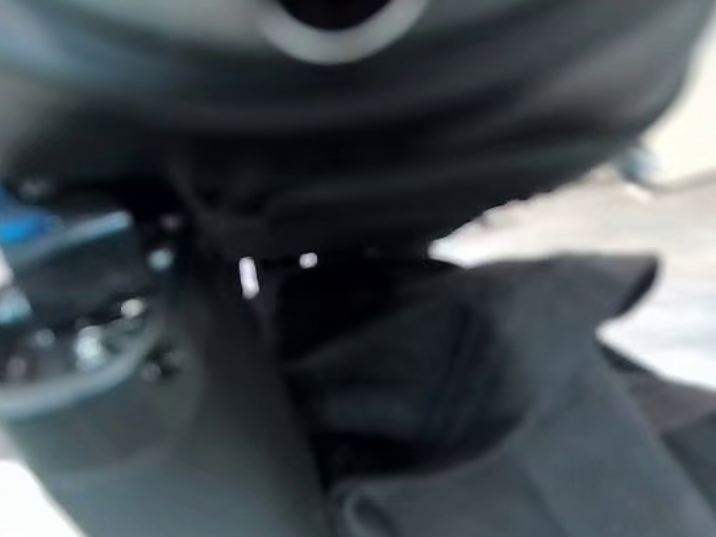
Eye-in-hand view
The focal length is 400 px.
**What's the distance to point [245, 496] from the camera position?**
roughly 7.6cm

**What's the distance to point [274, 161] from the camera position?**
roughly 6.3cm

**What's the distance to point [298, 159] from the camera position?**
roughly 6.4cm

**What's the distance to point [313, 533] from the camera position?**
roughly 8.9cm

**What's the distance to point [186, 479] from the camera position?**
roughly 6.6cm

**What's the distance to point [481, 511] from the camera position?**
roughly 9.6cm

